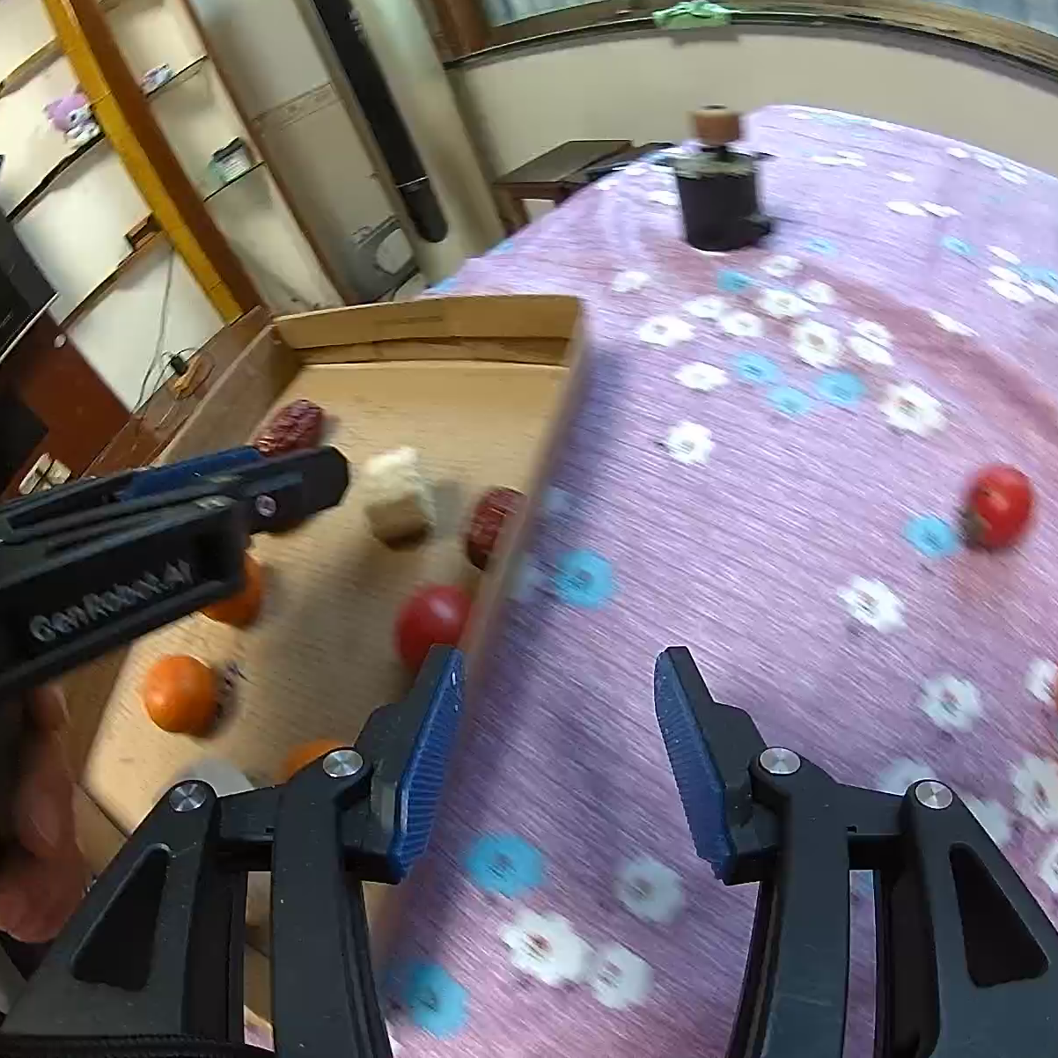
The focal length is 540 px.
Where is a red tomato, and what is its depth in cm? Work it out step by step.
Location: (436, 614)
Edge pixels: (396, 646), (468, 595)
Apparent size = √((468 - 396)² + (646 - 595)²) = 88 px
Actual size ≈ 2.9 cm
Depth = focal length · actual size / apparent size = 540 · 2.9 / 88 = 17.8 cm
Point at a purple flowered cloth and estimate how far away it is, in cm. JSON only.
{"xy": [793, 407], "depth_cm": 21.4}
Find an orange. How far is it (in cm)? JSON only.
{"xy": [177, 690], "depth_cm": 16.6}
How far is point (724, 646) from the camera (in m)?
0.165
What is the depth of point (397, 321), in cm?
26.8
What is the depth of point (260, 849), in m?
0.062
